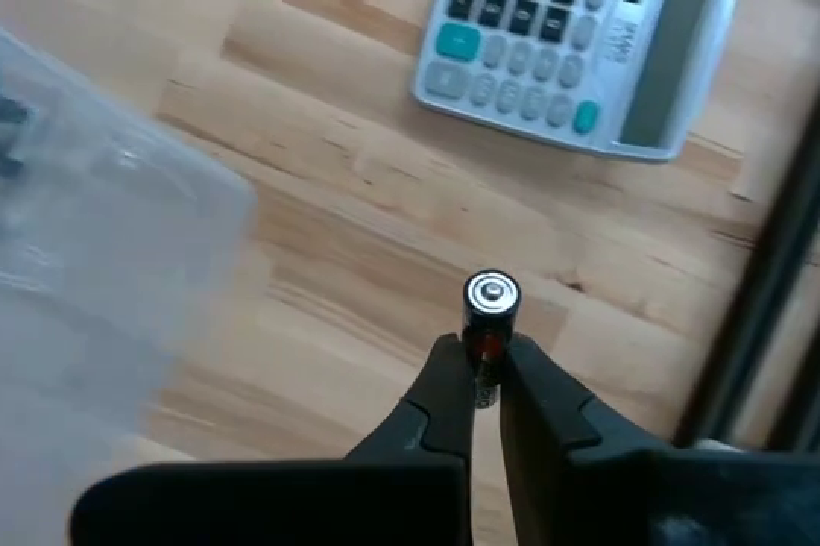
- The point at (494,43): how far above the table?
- 1.9 cm.
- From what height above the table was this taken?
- 28.7 cm.
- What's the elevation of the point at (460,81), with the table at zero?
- 1.7 cm.
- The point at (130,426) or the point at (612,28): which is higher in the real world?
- The point at (612,28).
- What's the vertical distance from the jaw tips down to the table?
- 17.9 cm.
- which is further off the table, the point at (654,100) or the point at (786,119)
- The point at (654,100).
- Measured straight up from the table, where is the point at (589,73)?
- 2.6 cm.
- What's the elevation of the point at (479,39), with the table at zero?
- 1.7 cm.
